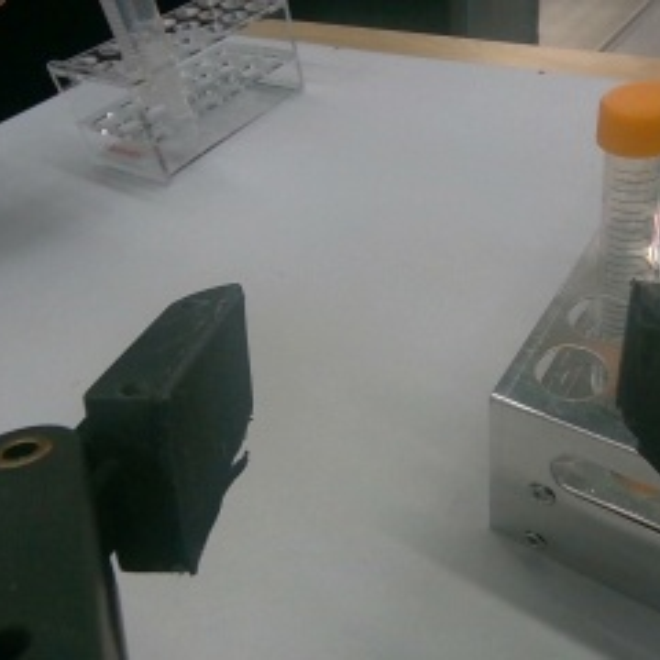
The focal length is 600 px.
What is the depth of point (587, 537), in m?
0.177
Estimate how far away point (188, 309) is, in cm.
9.1
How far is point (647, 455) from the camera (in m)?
0.095
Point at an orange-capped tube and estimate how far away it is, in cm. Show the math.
Pixel: (642, 105)
Edges: (605, 338), (647, 83)
Apparent size = sqrt((647 - 605)**2 + (338 - 83)**2) = 258 px
Real size ~ 6.7 cm
Distance from the camera = focal length * real size / apparent size = 600 * 6.7 / 258 = 15.6 cm
